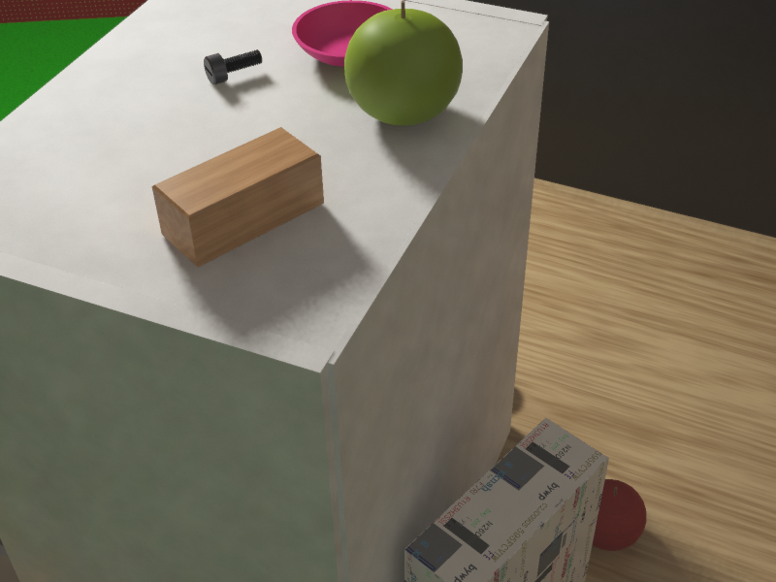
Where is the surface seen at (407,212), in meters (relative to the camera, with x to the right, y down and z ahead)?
(0.011, -0.044, 0.604)

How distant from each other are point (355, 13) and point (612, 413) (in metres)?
0.525

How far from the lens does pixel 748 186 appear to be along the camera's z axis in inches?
49.36

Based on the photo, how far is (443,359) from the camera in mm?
727

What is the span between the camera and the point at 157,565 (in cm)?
72.0

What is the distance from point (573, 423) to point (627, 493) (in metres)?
0.143

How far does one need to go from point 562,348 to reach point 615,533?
0.883 ft

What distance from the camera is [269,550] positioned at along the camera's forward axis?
2.117ft

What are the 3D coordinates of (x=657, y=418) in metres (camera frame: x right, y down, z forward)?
(0.272, 0.129, 1.077)

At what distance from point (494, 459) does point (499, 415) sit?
0.193 ft

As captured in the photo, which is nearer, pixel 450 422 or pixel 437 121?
pixel 437 121

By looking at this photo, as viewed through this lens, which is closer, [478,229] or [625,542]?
[478,229]

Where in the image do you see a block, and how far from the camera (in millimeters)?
(239, 195), 562 millimeters

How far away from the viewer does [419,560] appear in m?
0.716

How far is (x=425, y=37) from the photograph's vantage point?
0.625 metres

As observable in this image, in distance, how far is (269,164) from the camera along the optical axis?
0.580 m

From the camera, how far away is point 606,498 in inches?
36.85

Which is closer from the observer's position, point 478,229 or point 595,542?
point 478,229
